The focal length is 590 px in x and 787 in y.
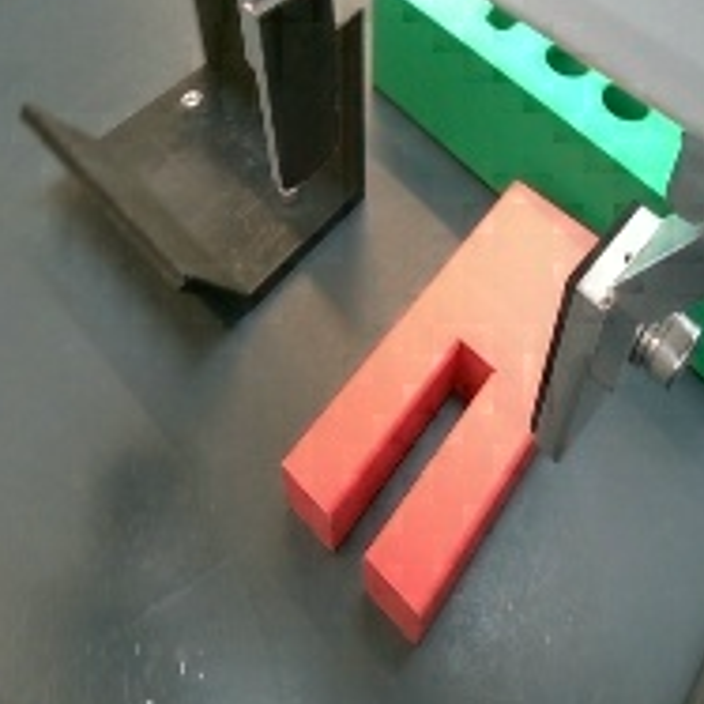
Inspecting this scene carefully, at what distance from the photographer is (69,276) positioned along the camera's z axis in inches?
11.08

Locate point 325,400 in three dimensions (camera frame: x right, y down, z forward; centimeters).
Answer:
(-1.1, 1.5, 24.5)

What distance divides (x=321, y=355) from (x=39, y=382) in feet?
0.39

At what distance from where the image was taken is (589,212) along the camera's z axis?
0.26 meters

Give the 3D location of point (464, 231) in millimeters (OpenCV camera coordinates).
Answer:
(56, -44, 289)

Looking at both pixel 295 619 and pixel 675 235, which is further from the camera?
pixel 295 619

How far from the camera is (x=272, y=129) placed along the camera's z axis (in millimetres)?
163

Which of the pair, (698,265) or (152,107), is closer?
(698,265)

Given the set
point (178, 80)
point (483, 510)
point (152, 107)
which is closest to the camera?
point (483, 510)

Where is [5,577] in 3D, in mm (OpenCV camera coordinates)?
(-124, 61, 215)

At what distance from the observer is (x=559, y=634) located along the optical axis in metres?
0.20

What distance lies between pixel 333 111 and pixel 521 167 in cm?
13.9

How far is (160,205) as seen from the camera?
288 mm

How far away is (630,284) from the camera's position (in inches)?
4.16

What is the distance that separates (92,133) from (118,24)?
79 mm

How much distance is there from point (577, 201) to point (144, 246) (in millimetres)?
186

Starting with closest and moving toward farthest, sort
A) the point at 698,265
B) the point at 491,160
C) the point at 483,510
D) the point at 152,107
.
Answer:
the point at 698,265 < the point at 483,510 < the point at 491,160 < the point at 152,107

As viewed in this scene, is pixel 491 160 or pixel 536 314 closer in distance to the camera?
pixel 536 314

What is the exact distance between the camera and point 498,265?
9.65 inches

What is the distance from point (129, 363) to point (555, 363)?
191 millimetres

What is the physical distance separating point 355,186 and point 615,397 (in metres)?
0.14

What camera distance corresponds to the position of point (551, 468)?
0.747ft

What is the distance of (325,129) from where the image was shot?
17.3 cm
